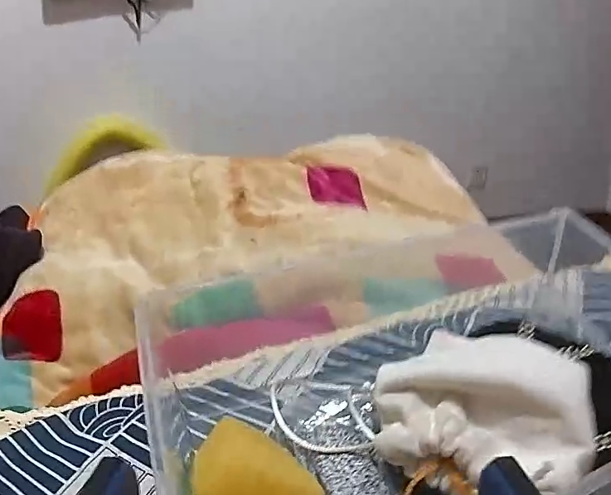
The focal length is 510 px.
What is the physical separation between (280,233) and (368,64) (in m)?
1.079

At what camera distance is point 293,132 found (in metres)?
1.555

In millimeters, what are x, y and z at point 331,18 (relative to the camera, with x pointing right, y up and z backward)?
(74, 693, -1425)

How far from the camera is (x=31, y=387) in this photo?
0.461 m

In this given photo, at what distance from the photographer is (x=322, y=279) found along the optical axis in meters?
0.259

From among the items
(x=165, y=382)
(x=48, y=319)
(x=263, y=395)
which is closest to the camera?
(x=165, y=382)

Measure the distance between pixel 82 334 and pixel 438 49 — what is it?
1.465m

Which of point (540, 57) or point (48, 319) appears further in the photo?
point (540, 57)

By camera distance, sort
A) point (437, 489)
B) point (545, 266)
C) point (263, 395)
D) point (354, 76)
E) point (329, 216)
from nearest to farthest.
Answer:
point (437, 489) < point (263, 395) < point (545, 266) < point (329, 216) < point (354, 76)

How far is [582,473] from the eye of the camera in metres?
0.150

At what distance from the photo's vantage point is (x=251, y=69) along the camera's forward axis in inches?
56.13

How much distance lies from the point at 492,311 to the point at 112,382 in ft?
0.969

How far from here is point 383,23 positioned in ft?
4.851

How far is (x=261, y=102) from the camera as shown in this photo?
147.9 cm

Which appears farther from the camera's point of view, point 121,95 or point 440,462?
point 121,95

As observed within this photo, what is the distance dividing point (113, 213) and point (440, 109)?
1318mm

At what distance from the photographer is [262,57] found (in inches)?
55.87

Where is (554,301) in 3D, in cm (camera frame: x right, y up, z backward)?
(16.1, -3.1, -30.1)

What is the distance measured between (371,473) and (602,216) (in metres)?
2.439

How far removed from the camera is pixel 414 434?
18.2 cm

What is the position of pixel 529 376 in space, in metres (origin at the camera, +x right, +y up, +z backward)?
(0.086, -0.047, -0.177)

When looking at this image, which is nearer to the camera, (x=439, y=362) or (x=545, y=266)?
(x=439, y=362)

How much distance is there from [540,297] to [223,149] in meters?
1.304
